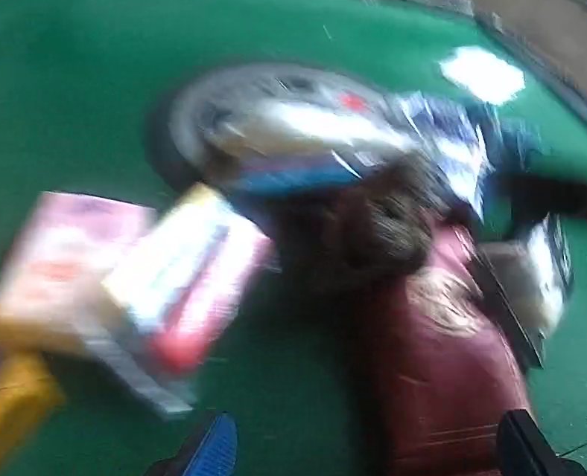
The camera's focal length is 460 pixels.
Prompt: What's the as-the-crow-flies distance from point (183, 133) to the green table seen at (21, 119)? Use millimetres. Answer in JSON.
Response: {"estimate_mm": 125}

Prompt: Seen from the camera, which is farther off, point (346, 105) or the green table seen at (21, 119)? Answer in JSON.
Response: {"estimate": "point (346, 105)"}

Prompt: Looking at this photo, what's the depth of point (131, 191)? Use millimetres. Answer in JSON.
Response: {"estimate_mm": 248}

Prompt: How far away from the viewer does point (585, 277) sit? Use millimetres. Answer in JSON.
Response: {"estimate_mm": 277}

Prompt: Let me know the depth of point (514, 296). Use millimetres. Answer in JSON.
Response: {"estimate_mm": 198}

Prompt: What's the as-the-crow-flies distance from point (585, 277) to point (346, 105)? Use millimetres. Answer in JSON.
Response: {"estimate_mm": 225}

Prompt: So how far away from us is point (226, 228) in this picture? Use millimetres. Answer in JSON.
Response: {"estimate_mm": 209}

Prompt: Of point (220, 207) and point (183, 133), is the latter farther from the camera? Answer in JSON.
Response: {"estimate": true}

